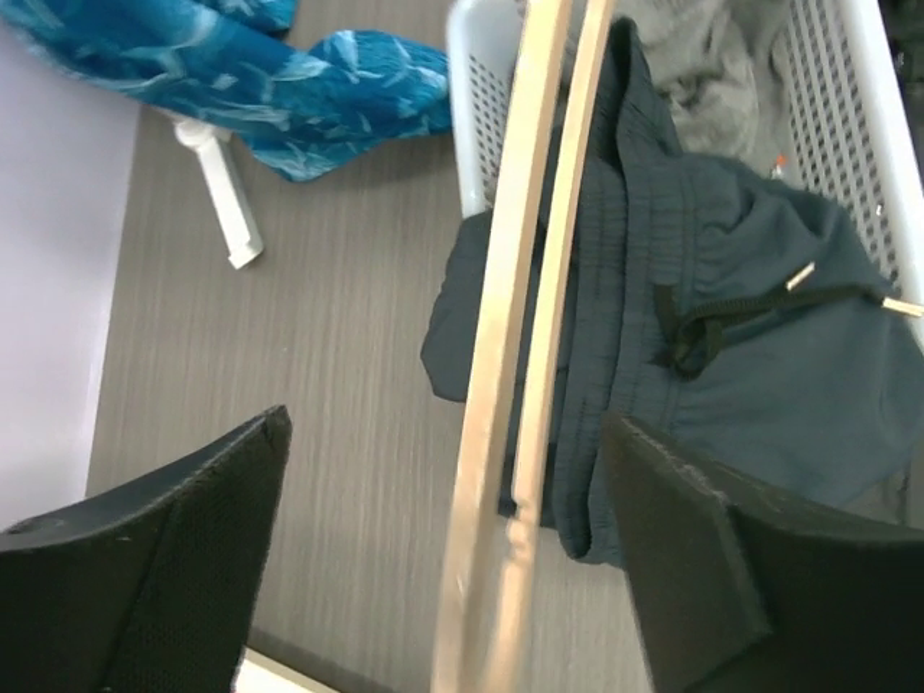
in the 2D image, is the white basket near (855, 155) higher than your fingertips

yes

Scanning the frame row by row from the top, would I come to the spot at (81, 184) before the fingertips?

yes

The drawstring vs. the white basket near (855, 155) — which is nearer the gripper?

the drawstring

